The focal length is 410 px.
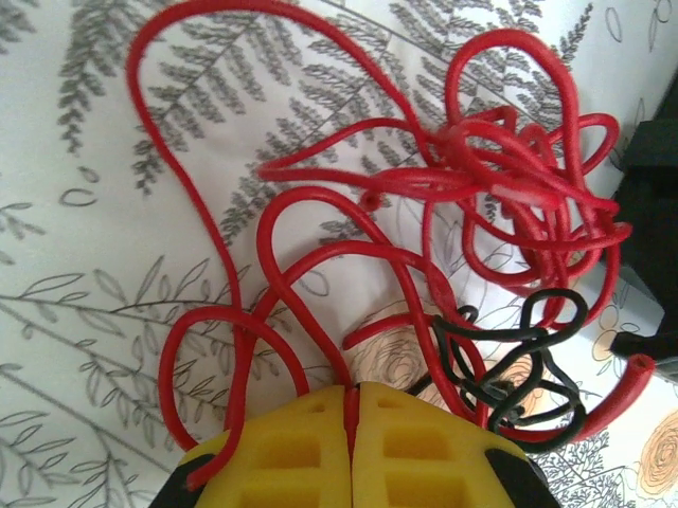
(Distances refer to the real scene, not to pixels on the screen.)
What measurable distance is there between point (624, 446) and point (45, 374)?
188 millimetres

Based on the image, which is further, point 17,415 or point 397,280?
point 397,280

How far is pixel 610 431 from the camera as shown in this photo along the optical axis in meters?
0.150

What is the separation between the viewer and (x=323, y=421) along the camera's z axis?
0.073 meters

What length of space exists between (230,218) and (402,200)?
0.127ft

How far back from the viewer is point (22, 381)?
0.072 metres

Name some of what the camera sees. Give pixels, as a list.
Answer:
- thinner black cable [509, 361]
- red cable [509, 180]

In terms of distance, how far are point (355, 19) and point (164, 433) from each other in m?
0.092

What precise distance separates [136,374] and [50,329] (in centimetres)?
1.7

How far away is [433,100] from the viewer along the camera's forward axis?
9.3 cm

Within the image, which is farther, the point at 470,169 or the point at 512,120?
the point at 512,120

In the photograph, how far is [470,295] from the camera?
0.359ft

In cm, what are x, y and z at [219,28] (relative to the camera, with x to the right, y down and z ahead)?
(-2.2, -4.0, 7.3)

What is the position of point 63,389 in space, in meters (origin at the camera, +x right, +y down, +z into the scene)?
(-0.051, 0.025, 0.075)

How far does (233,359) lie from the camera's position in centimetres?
8.6

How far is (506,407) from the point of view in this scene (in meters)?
0.088

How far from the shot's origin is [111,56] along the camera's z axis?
2.65 inches

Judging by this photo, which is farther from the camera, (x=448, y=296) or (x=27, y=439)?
(x=448, y=296)
